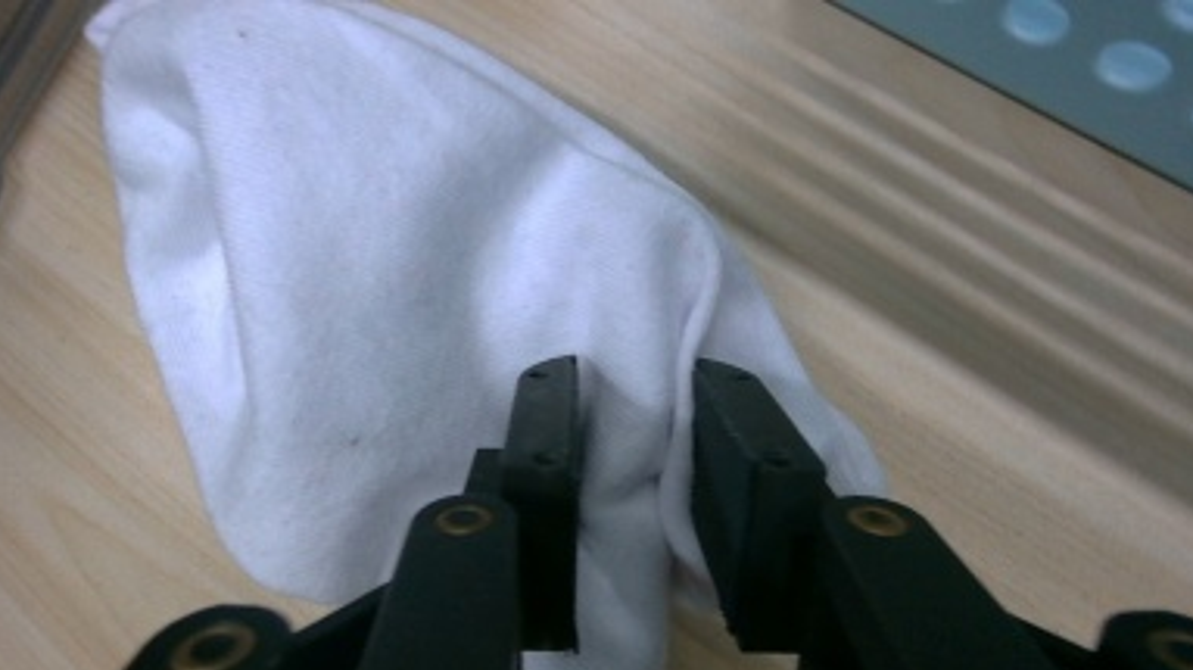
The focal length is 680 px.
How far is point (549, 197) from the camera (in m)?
0.106
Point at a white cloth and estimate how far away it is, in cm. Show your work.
Location: (403, 235)
Opposite edges: (222, 532), (607, 132)
Apparent span = sqrt((607 - 222)^2 + (532 - 132)^2) = 555 px
Physical span: about 8.9 cm
Depth = focal length * physical span / apparent span = 680 * 8.9 / 555 = 10.9 cm
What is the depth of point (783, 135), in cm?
12.8
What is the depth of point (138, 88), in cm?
11.8
